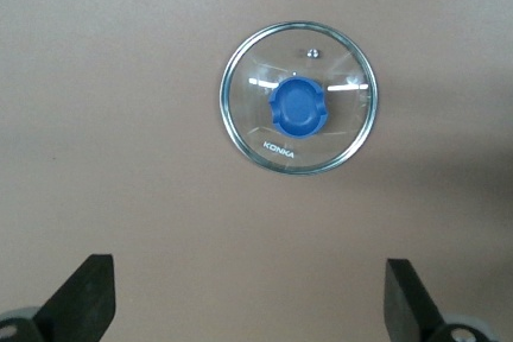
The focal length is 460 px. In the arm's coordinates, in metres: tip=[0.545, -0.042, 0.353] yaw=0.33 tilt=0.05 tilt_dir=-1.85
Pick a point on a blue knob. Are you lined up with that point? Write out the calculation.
Blue knob: at (297, 100)
Going straight down, the gripper lands at: (279, 125)
Error right in the image ≈ 0.020 m
Error up in the image ≈ 0.034 m
Image right, in the arm's axes = (cos(yaw), sin(yaw)) = (cos(0.33), sin(0.33)) = (0.946, 0.324)
Image up, in the arm's axes = (-sin(yaw), cos(yaw)) = (-0.324, 0.946)
Move = error right * image right + error up * image up = 0.020 * (0.946, 0.324) + 0.034 * (-0.324, 0.946) = (0.008, 0.039) m
Target = tip + move = (0.545, -0.042) + (0.008, 0.039) = (0.553, -0.003) m
Distance to move = sqrt(0.008^2 + 0.039^2) = 0.040 m
Lined up (within 0.02 m)? 0.040 >= 0.02, so no
